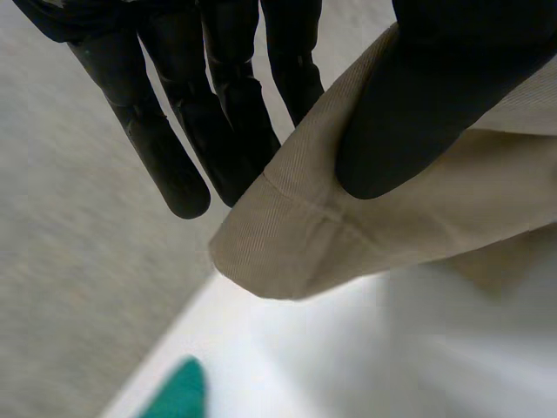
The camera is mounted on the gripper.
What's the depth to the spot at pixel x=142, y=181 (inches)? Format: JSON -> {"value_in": 20.9}
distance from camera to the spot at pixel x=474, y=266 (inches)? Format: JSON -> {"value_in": 8.5}
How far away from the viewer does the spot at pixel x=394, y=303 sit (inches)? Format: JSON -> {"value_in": 9.6}
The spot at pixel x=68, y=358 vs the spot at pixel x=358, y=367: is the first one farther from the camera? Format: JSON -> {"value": true}
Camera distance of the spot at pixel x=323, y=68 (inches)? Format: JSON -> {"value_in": 26.6}
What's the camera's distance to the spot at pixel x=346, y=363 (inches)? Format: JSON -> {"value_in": 9.3}
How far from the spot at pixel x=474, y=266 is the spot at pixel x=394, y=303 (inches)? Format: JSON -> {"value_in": 2.3}
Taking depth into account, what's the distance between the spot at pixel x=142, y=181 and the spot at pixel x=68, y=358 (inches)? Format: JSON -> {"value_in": 11.0}
